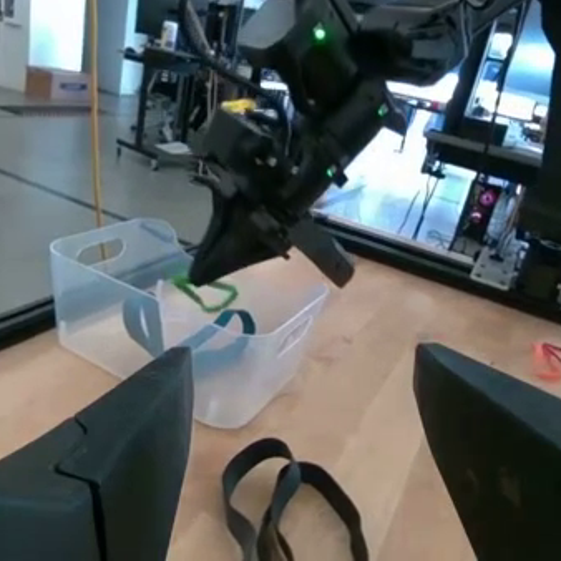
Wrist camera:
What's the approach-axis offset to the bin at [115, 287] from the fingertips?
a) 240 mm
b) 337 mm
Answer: a) 240 mm
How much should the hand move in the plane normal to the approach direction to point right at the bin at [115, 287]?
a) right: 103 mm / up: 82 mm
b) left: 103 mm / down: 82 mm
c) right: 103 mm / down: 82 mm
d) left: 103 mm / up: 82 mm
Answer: b) left: 103 mm / down: 82 mm
